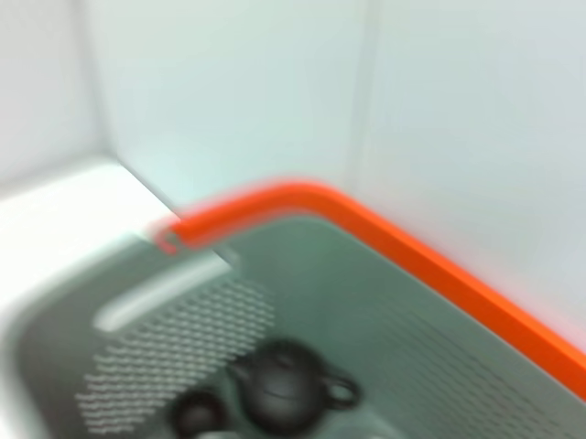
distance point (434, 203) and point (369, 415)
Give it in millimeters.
about 208 mm
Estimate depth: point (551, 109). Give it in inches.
about 10.7 in
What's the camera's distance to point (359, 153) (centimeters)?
about 38.3 cm
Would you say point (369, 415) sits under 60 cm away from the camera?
yes
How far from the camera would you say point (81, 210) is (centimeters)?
about 61.8 cm
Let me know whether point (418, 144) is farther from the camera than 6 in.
yes
